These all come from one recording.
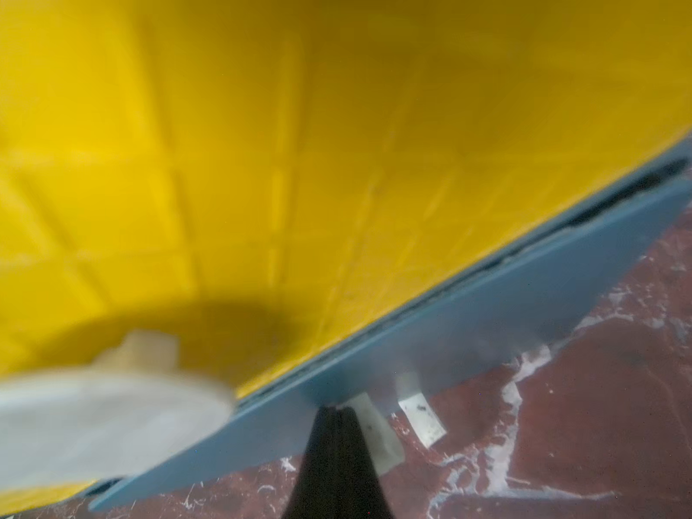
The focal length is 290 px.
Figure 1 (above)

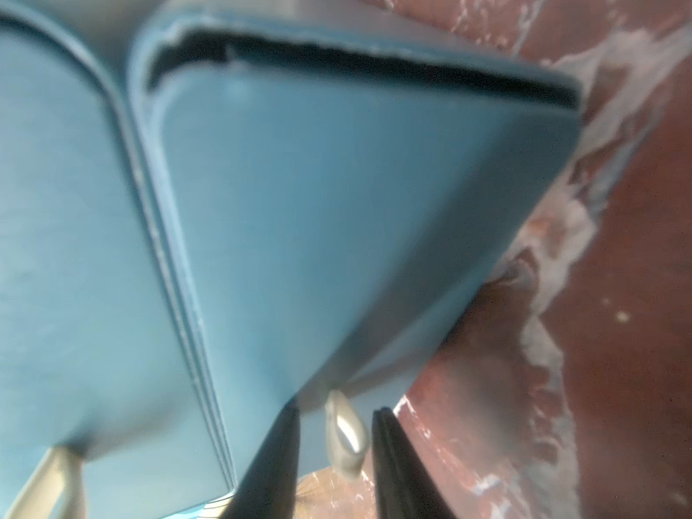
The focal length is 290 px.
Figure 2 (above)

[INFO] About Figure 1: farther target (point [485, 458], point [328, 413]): Point [485, 458].
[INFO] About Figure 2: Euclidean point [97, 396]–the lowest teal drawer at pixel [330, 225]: 6.3 cm.
